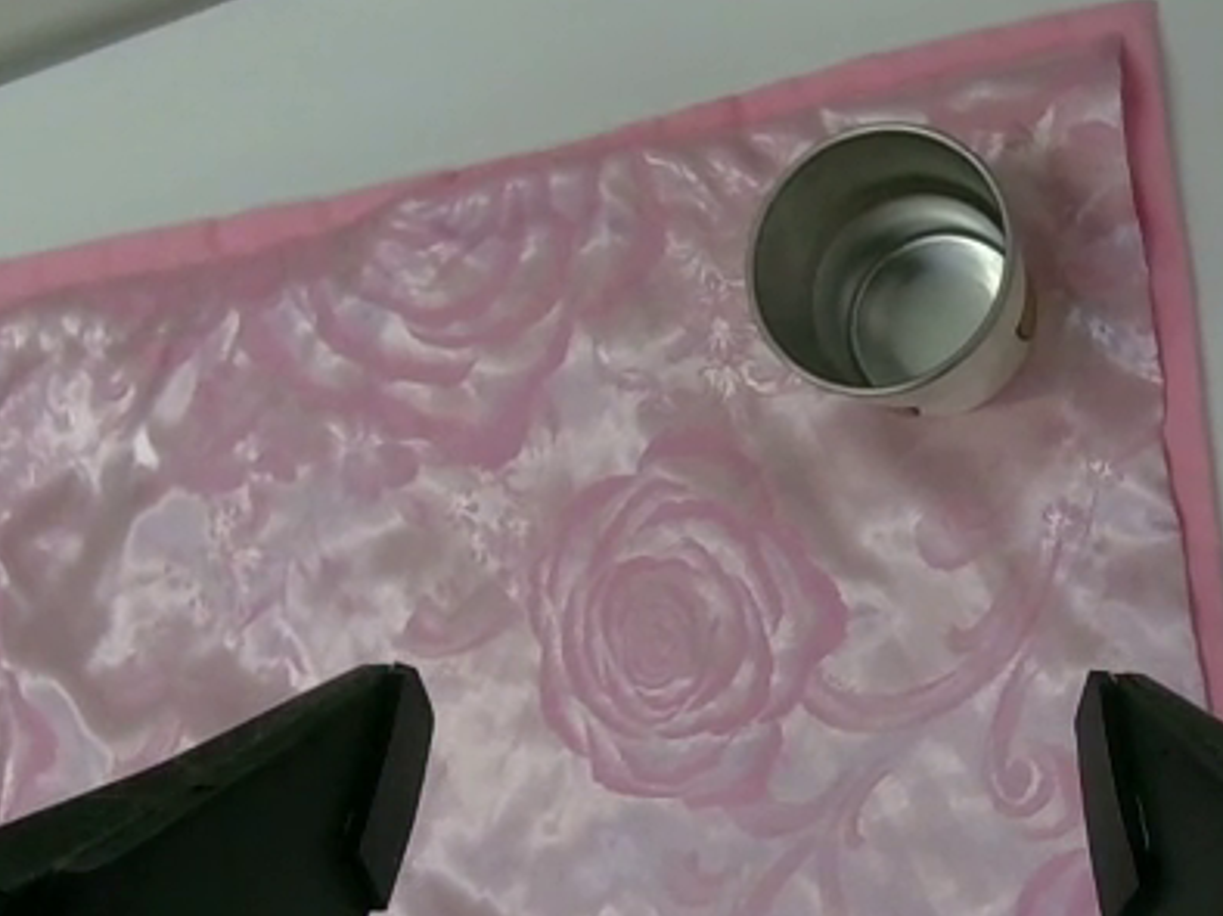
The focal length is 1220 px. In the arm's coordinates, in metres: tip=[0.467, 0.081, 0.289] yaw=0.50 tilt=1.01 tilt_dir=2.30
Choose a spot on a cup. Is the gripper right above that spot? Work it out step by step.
Cup: at (892, 265)
Spot straight below the gripper: (1063, 678)
Gap right in the image ≈ -0.052 m
Gap up in the image ≈ 0.139 m
Image right, in the arm's axes = (cos(yaw), sin(yaw)) = (cos(0.50), sin(0.50)) = (0.878, 0.479)
Image up, in the arm's axes = (-sin(yaw), cos(yaw)) = (-0.479, 0.878)
Move = gap right × image right + gap up × image up = -0.052 × (0.878, 0.479) + 0.139 × (-0.479, 0.878) = (-0.112, 0.097) m
Target = tip + move = (0.467, 0.081) + (-0.112, 0.097) = (0.355, 0.178) m
Length of the move = √((-0.112)² + 0.097²) = 0.148 m
Lined up (within 0.02 m)? 0.148 ≥ 0.02, so no
